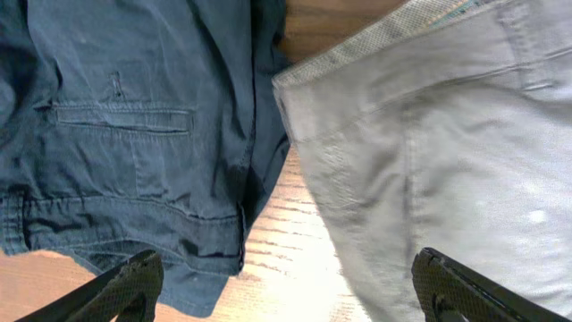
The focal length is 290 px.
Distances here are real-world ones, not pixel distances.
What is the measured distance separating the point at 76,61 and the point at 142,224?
130 millimetres

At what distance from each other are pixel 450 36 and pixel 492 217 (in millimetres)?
126

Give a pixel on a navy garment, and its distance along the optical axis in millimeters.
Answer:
(134, 116), 206 millimeters

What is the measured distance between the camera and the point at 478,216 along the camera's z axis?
201 millimetres

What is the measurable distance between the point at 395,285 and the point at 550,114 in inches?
6.11

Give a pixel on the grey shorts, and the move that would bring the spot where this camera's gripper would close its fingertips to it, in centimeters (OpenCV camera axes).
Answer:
(447, 134), offset (10.7, -5.2, 9.8)

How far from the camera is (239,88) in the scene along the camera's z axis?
0.174m

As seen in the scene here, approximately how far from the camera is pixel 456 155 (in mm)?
195

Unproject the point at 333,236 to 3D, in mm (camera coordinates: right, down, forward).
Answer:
(35, 58, 226)

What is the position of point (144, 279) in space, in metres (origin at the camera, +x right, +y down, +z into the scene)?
(-0.042, 0.034, 0.084)

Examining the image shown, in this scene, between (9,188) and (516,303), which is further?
(9,188)

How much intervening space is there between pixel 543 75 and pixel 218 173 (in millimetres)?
211

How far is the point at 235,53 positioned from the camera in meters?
0.167

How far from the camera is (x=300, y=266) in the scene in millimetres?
237

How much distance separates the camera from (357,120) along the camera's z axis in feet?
0.668

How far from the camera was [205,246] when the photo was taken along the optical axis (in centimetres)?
18.4

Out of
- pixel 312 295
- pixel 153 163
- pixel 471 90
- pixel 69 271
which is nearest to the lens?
pixel 471 90

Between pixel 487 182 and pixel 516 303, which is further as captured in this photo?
pixel 487 182

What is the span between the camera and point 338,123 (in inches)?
8.13
